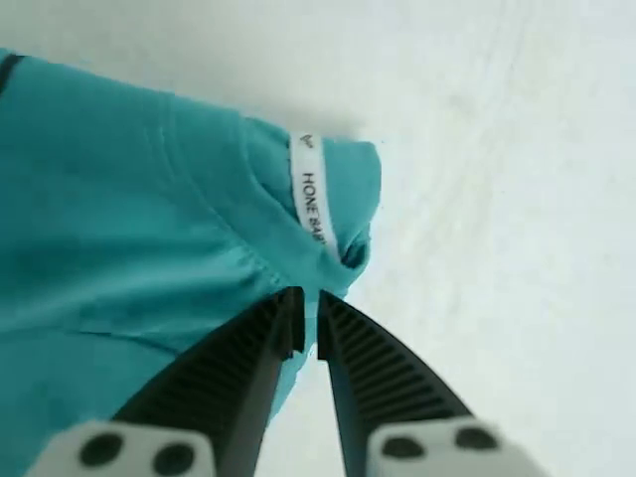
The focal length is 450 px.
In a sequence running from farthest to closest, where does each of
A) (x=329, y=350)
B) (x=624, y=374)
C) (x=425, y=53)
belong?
(x=624, y=374), (x=425, y=53), (x=329, y=350)

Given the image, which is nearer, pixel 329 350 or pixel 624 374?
pixel 329 350

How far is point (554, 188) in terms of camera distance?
0.16 metres

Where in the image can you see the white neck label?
(310, 199)

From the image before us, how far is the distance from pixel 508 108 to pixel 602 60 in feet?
0.11

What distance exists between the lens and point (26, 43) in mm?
147

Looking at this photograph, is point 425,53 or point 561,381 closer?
point 425,53

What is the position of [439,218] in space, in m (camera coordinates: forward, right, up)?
(0.166, 0.047, 0.005)

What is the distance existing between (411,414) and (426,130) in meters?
0.10

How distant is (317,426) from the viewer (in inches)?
7.83

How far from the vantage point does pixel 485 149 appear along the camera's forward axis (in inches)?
6.19

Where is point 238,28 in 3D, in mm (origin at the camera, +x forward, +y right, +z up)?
(144, -24, 65)

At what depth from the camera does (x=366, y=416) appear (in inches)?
3.33

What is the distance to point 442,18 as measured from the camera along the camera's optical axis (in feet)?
0.47

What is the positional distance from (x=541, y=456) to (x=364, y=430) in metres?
0.17

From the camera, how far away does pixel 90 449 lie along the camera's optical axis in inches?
2.82

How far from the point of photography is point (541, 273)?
0.17 metres

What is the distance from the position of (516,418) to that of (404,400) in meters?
0.14
